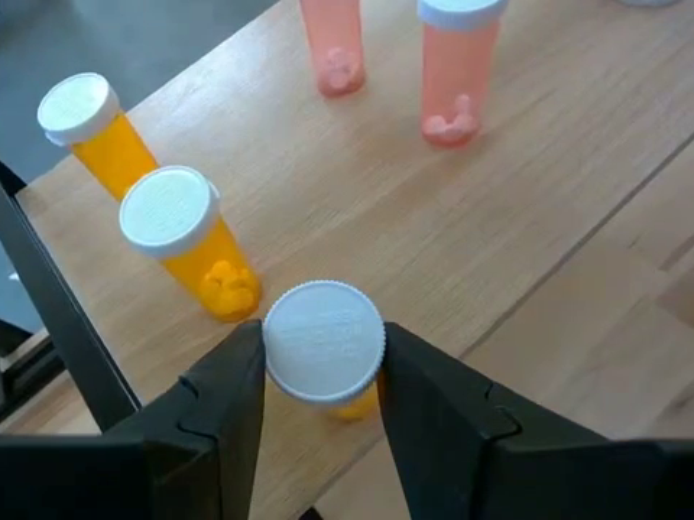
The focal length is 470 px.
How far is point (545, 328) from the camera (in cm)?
28.4
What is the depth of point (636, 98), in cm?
17.7
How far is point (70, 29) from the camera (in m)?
2.151
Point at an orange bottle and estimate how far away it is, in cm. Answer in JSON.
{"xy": [324, 347], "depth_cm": 9.9}
